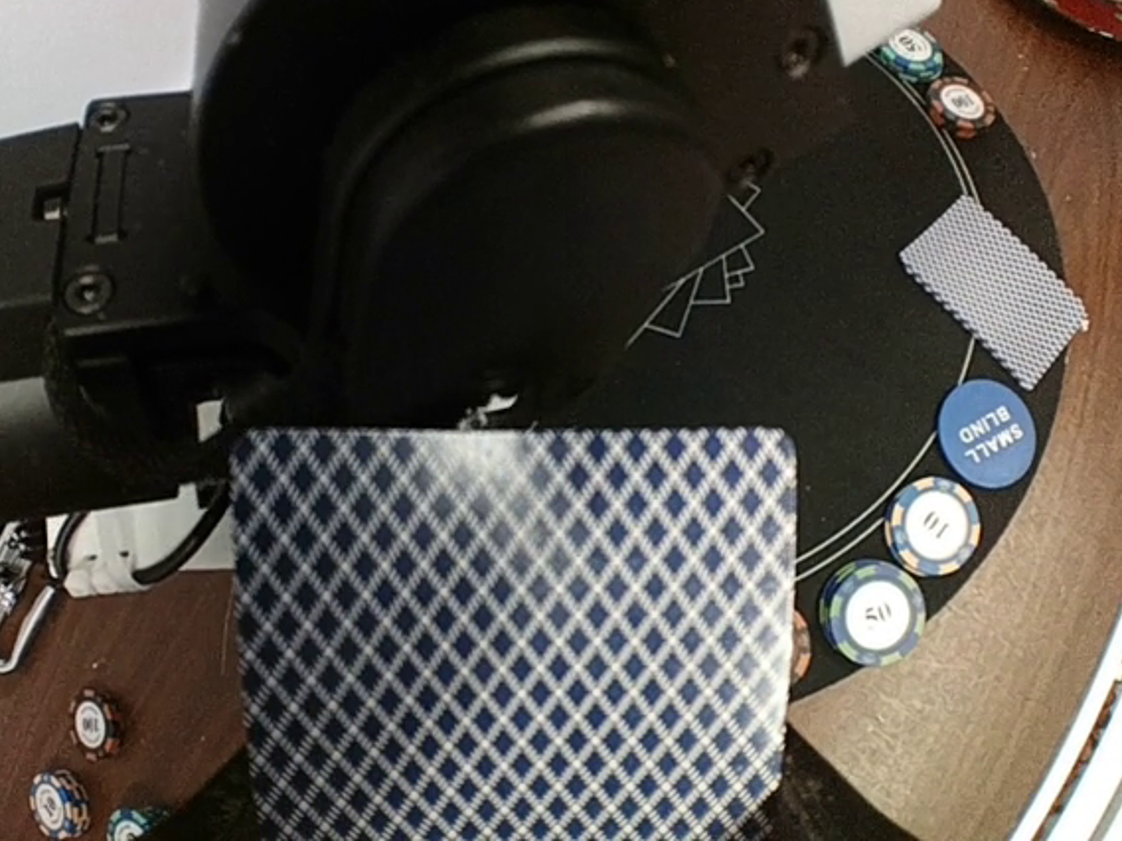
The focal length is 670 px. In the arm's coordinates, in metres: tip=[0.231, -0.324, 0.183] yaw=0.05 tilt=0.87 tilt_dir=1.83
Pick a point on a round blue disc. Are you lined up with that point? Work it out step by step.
Round blue disc: pixel (986, 427)
Going straight down, the gripper lands at: (526, 731)
Gap right in the image ~ 0.162 m
Gap up in the image ~ 0.092 m
Image right, in the arm's axes = (cos(yaw), sin(yaw)) = (cos(0.05), sin(0.05)) = (0.999, 0.050)
Image up, in the arm's axes = (-sin(yaw), cos(yaw)) = (-0.050, 0.999)
Move = gap right * image right + gap up * image up = 0.162 * (0.999, 0.050) + 0.092 * (-0.050, 0.999) = (0.157, 0.100) m
Goal = tip + move = (0.231, -0.324) + (0.157, 0.100) = (0.388, -0.224) m
Distance to move = sqrt(0.157**2 + 0.100**2) = 0.186 m
Lined up (within 0.02 m)? 0.186 >= 0.02, so no
